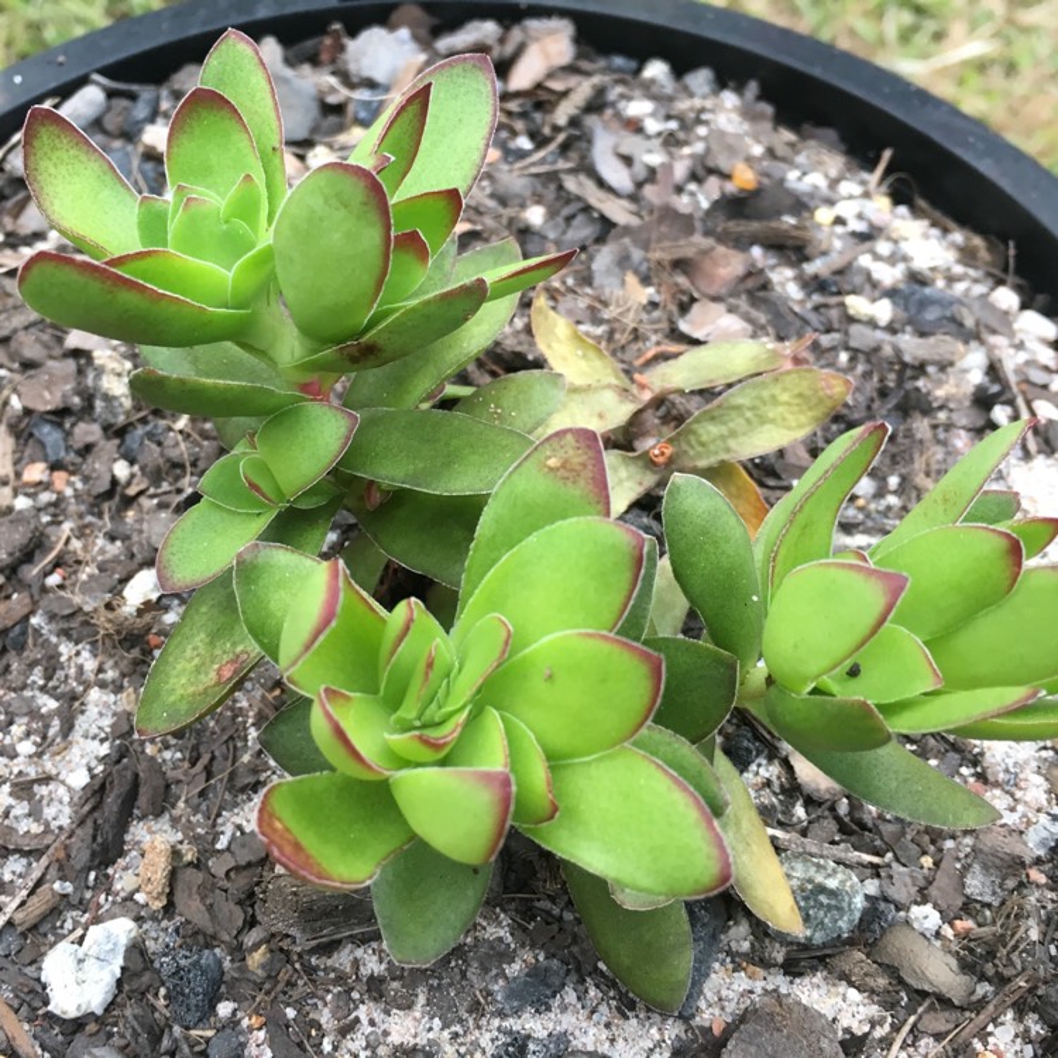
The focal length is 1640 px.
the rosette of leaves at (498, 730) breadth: 8.6 cm
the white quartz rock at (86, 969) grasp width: 1.4 cm
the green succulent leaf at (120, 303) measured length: 3.5 cm
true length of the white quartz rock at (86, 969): 2.3 cm
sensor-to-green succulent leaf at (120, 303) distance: 25.2 cm
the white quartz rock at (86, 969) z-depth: 31.2 cm
